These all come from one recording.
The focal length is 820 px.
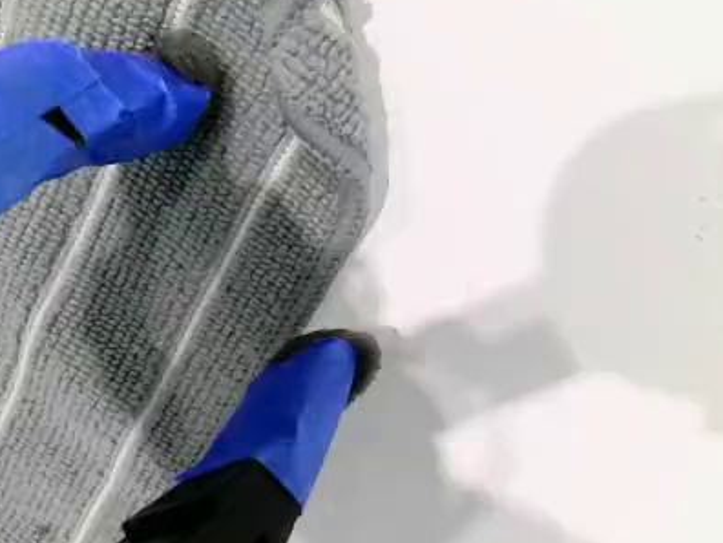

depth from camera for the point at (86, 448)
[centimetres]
The range from the camera to the point at (86, 448) is 19.4 cm.
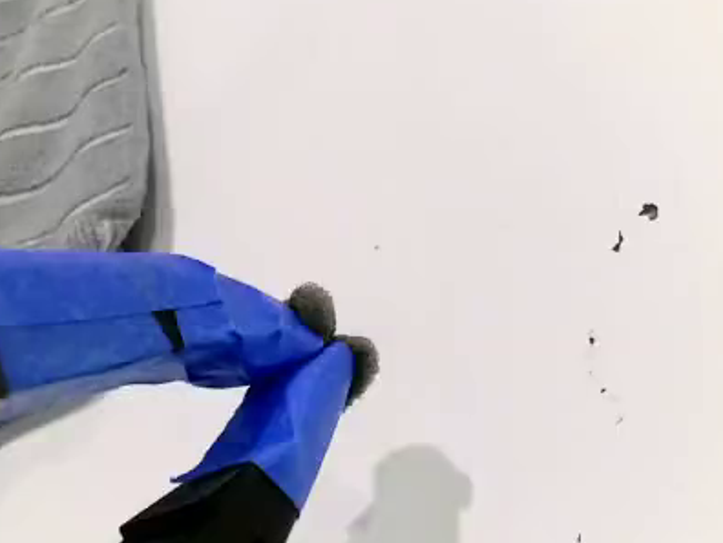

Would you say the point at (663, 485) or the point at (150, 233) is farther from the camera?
From the camera's viewpoint, the farther of the point at (663, 485) and the point at (150, 233) is the point at (150, 233).
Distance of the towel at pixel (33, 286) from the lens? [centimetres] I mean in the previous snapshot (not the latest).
The range from the camera to the towel at pixel (33, 286) is 18.2 cm.
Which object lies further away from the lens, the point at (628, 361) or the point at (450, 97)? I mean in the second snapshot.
Of the point at (628, 361) and the point at (450, 97), the one with the larger depth is the point at (450, 97).
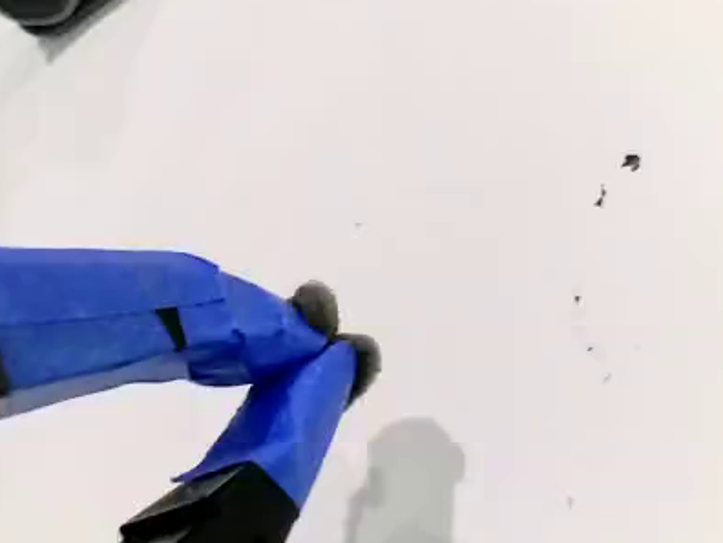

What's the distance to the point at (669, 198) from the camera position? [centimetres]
The range from the camera to the point at (669, 198) is 14.8 cm.
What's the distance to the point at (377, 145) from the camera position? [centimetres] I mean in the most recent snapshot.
The distance from the camera to the point at (377, 145) comes out to 20.1 cm.
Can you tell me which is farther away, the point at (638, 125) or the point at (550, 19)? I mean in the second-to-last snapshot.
Of the point at (638, 125) and the point at (550, 19), the more distant from the viewpoint is the point at (550, 19).
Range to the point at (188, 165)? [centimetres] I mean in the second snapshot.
The distance from the camera to the point at (188, 165) comes out to 25.0 cm.
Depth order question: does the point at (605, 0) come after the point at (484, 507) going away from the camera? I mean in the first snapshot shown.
no
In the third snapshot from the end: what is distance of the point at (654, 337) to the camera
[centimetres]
The z-distance from the camera to the point at (654, 337) is 14.4 cm.
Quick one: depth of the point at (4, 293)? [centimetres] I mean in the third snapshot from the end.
The point at (4, 293) is at a depth of 18.5 cm.
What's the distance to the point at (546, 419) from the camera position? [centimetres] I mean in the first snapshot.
The depth at the point at (546, 419) is 15.6 cm.
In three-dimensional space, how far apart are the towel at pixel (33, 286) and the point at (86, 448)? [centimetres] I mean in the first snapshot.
distance from the towel at pixel (33, 286) to the point at (86, 448) is roughly 4.0 cm
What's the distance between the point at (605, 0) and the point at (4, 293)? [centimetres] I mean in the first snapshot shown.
The distance separating the point at (605, 0) and the point at (4, 293) is roughly 13.8 cm.
